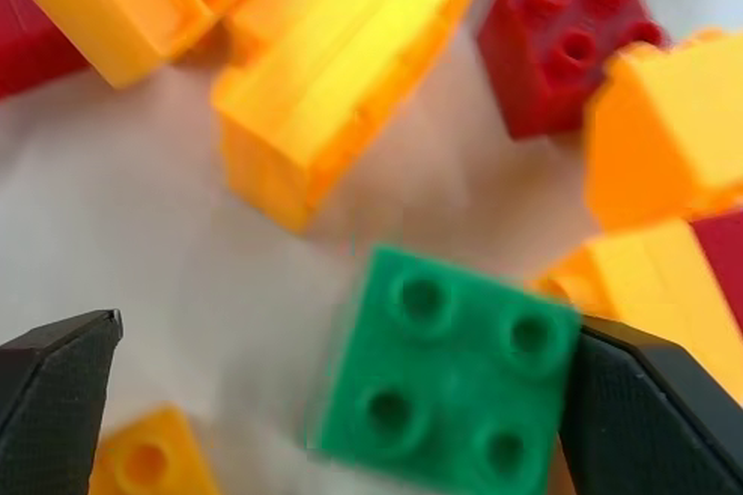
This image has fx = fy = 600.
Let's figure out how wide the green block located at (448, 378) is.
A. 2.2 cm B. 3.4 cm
B
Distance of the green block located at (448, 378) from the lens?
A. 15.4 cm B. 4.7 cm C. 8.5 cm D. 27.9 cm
C
